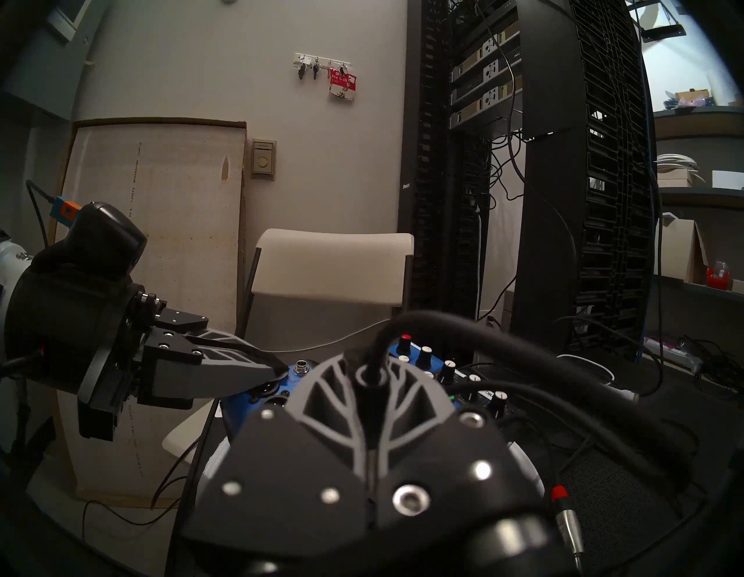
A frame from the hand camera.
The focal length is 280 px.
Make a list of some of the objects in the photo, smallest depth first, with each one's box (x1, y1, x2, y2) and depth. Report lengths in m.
1. blue audio mixer: [221, 335, 493, 439]; 0.171 m
2. black server rack: [398, 0, 659, 357]; 0.413 m
3. white folding chair: [162, 229, 414, 456]; 0.804 m
4. cardboard box: [54, 118, 247, 507]; 0.819 m
5. wall switch: [251, 140, 276, 179]; 0.970 m

